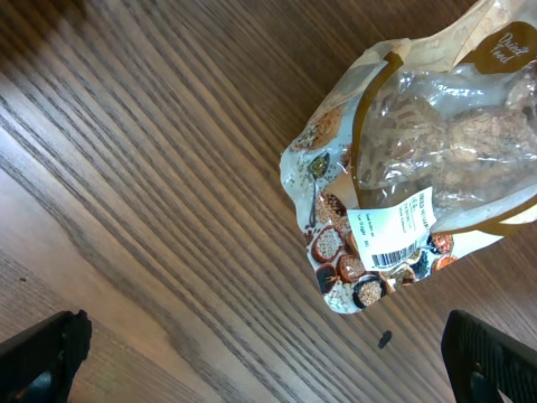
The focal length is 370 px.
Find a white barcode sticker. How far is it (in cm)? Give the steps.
Location: (389, 228)
Edges: (356, 243), (434, 221)
Size in the image = sqrt((434 - 356)**2 + (243 - 221)**2) = 81 px
True size ~ 3.7 cm
Distance from the camera = focal length * true size / size in the image = 370 * 3.7 / 81 = 16.9 cm
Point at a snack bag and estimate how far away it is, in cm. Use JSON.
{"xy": [459, 138], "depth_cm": 14.6}
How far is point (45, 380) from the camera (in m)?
0.08
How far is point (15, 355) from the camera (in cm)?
7.2
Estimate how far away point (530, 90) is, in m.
0.14
